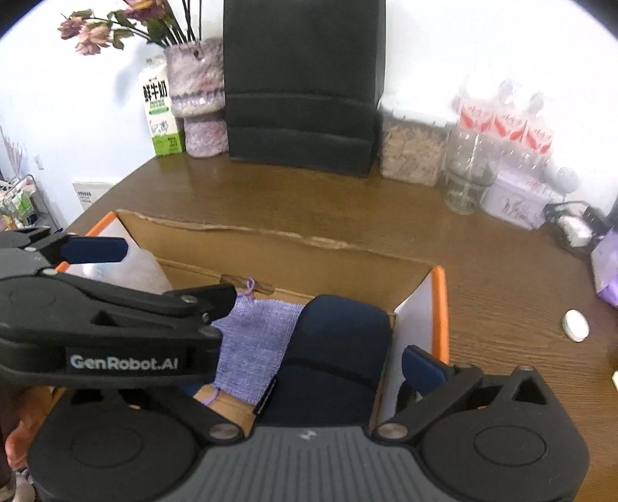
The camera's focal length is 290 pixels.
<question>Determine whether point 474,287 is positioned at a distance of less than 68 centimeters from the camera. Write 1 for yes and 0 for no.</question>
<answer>1</answer>
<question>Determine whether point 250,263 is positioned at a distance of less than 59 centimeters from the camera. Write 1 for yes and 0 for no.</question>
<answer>1</answer>
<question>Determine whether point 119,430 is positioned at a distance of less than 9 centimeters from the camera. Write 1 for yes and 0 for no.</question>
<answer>1</answer>
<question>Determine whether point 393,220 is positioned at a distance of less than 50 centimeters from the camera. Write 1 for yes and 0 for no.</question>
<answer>1</answer>
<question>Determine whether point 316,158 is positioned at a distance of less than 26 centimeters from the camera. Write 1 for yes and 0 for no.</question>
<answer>0</answer>
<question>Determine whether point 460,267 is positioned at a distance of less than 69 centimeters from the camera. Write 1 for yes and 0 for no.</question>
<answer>1</answer>
